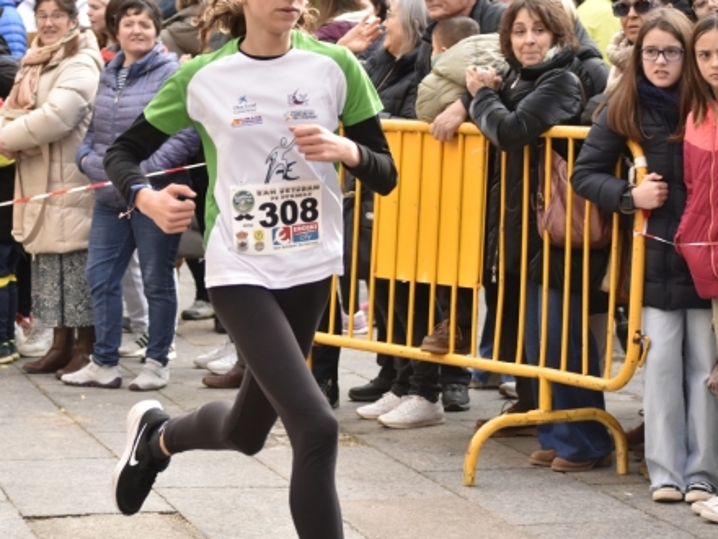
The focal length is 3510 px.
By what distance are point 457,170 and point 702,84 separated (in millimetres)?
2189

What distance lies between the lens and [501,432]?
15.4 meters

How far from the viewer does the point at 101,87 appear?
17.4m

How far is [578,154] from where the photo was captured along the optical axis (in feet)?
44.6

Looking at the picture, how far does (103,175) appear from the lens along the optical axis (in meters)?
17.2

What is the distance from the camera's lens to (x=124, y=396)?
17.2 metres

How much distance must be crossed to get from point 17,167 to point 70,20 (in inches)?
32.6

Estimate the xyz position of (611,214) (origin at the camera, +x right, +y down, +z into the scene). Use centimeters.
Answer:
(96, -21, 1340)

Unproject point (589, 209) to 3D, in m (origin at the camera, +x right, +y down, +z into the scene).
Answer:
(0.88, -0.23, 13.39)

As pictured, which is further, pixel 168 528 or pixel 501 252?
pixel 501 252

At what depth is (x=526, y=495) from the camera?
1317 centimetres

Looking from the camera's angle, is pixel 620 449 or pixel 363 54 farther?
pixel 363 54

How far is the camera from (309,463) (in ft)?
29.2

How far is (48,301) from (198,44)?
2702 millimetres

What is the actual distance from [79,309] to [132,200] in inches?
328

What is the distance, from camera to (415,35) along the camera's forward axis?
52.9ft

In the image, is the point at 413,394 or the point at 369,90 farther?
the point at 413,394

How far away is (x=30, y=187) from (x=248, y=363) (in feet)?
30.2

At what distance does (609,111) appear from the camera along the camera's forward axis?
12997mm

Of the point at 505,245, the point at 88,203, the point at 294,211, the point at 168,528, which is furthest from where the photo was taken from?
the point at 88,203

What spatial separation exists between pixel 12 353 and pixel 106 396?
2.14 m

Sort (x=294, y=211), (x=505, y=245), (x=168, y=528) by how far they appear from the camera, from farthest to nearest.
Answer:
1. (x=505, y=245)
2. (x=168, y=528)
3. (x=294, y=211)

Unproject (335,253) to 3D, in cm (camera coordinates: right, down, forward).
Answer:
(-6, -4, 961)
